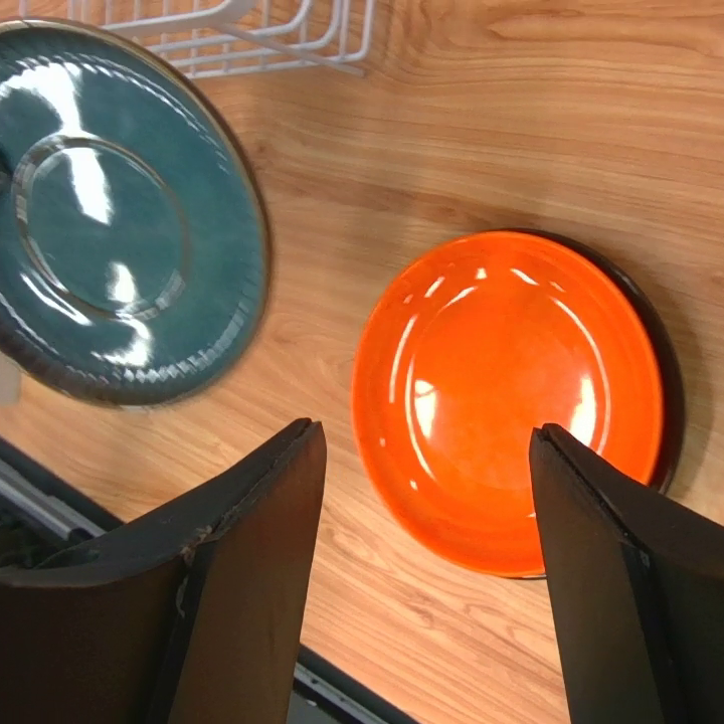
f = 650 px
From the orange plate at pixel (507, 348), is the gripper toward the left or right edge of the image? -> Left
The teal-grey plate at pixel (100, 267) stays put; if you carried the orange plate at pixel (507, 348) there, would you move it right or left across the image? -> Left
